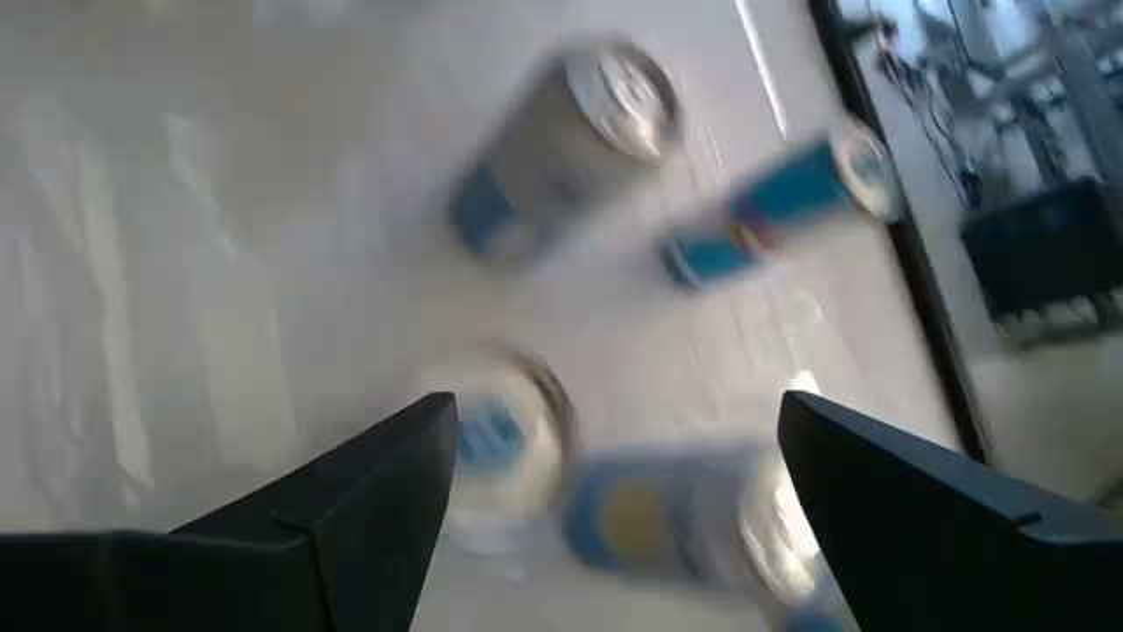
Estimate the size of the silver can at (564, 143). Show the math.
True size ~ 12.9 cm
Edges: (454, 225), (663, 70)
Apparent size = sqrt((663 - 454)**2 + (225 - 70)**2) = 260 px
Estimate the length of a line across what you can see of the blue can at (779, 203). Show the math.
True size ~ 13.9 cm
Edges: (659, 247), (891, 163)
Apparent size = sqrt((891 - 659)**2 + (247 - 163)**2) = 247 px
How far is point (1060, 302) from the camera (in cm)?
221.0
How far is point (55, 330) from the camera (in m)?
0.211
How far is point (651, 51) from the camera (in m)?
0.436
